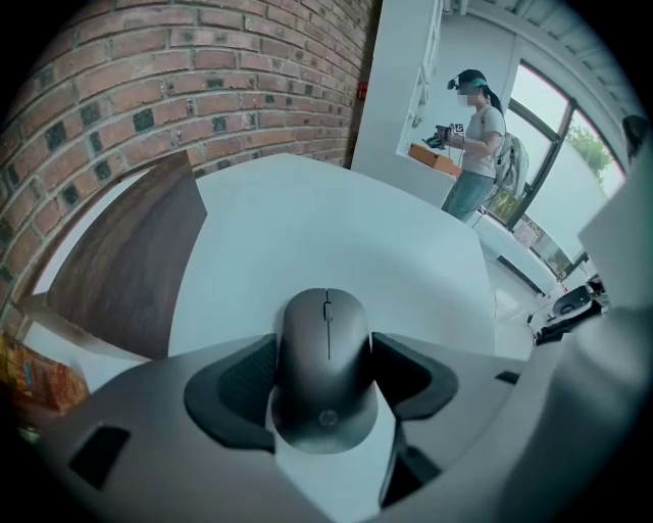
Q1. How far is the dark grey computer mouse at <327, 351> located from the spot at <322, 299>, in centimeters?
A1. 3.2

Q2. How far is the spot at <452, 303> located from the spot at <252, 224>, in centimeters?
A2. 26.7

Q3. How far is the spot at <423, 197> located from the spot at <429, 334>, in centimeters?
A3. 93.3

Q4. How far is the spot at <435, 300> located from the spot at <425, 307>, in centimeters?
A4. 1.9

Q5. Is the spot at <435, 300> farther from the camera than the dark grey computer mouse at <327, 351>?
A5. Yes.

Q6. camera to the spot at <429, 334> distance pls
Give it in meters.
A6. 0.120

